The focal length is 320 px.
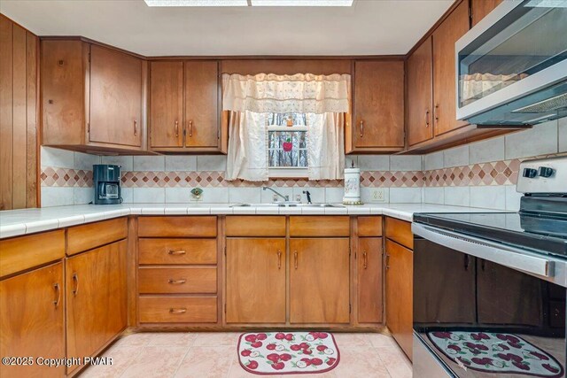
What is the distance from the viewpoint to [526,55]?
114 centimetres

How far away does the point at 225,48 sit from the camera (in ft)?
7.71

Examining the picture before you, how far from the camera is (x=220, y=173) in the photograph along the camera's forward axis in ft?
9.17

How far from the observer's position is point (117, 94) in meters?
2.36

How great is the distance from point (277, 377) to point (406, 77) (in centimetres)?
225

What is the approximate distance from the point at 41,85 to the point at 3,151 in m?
0.55

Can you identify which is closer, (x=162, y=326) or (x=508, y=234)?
(x=508, y=234)

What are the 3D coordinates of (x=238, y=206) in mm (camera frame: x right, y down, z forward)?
(-321, 127, 2287)

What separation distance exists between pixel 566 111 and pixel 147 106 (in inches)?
101

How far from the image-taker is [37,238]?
4.58 feet

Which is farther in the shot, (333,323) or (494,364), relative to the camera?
(333,323)

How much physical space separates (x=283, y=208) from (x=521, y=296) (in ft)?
4.80

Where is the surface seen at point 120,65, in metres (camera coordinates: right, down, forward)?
(-1.21, -0.92, 2.37)

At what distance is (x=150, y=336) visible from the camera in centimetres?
219

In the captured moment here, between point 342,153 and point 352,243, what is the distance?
0.85 meters

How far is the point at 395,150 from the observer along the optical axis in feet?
8.29

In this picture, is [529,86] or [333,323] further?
[333,323]

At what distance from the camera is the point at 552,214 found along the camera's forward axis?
133 centimetres

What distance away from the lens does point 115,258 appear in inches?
80.4

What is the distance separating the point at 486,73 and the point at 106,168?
2.55 meters

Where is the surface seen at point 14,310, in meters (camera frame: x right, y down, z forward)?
(-1.08, 0.49, 1.28)

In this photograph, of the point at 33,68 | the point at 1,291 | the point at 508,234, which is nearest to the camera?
the point at 508,234

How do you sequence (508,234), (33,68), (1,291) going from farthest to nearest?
(33,68) > (1,291) > (508,234)
